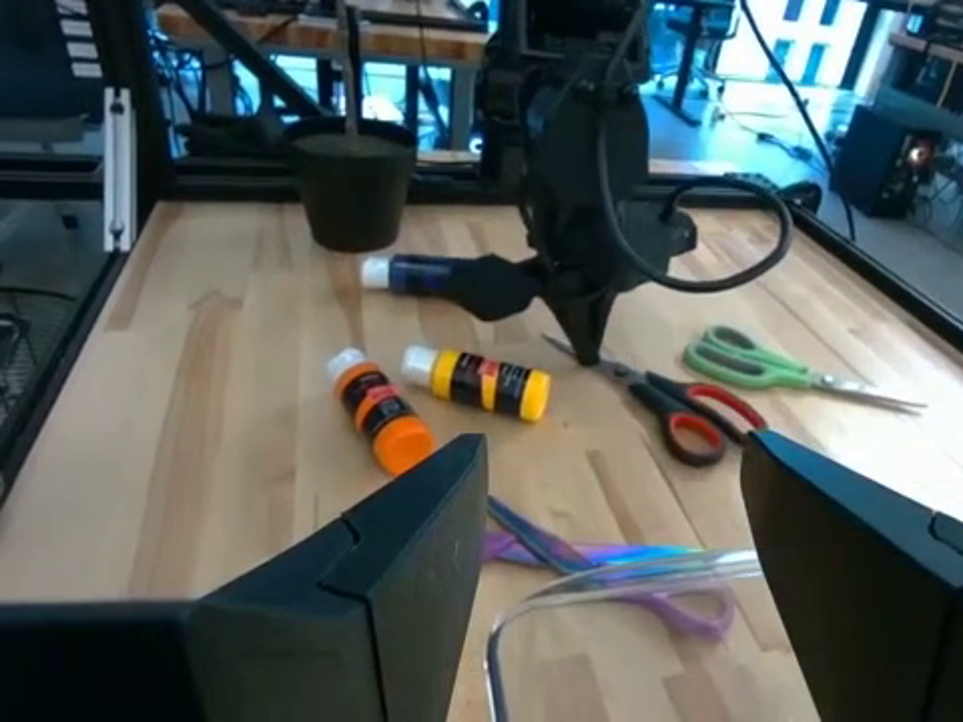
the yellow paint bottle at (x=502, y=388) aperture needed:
32mm
